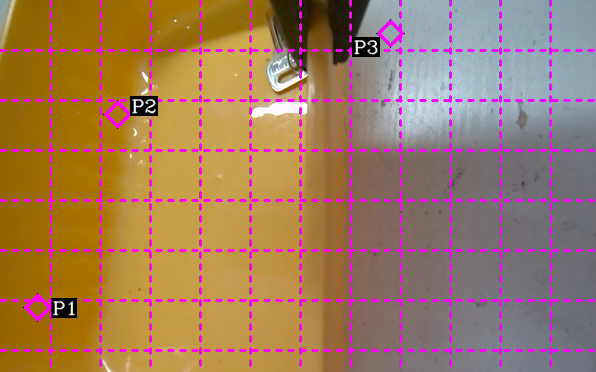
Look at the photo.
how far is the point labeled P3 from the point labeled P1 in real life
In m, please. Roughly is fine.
0.21 metres.

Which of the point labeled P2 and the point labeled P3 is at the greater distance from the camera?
The point labeled P2.

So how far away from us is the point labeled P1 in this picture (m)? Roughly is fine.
0.15 metres.

